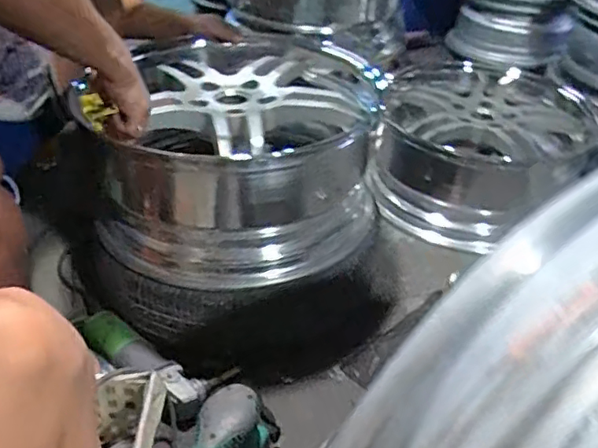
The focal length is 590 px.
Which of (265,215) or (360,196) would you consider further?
(360,196)

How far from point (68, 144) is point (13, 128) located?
53.4 cm

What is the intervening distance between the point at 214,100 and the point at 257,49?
25.4 centimetres

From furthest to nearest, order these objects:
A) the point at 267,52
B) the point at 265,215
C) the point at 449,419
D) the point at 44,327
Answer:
the point at 267,52 > the point at 265,215 > the point at 44,327 > the point at 449,419

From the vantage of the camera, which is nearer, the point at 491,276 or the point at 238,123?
the point at 491,276

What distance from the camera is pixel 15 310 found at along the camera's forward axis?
37.6cm

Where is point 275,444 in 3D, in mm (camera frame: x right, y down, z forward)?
(-34, 310, 826)

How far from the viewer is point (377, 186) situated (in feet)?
4.779

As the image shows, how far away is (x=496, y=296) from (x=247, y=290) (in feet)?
1.860

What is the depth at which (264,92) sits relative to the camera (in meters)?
0.998

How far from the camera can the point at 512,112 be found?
1.320 meters

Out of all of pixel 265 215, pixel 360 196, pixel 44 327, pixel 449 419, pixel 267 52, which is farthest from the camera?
pixel 267 52

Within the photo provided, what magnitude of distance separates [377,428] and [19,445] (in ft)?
0.719

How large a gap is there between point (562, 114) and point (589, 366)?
42.18 inches

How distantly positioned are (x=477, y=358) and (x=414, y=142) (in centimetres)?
94.0

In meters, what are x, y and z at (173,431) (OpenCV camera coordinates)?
(-0.179, 0.295, 0.836)

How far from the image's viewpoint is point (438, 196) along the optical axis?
1.271 metres

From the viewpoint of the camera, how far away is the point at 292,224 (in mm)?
872

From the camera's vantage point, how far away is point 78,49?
0.801 meters

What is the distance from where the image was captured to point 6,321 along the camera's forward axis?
367 mm

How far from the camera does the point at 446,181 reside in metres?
1.248

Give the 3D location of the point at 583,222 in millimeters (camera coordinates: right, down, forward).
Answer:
(175, -1, 364)

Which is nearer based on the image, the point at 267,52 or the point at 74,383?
the point at 74,383
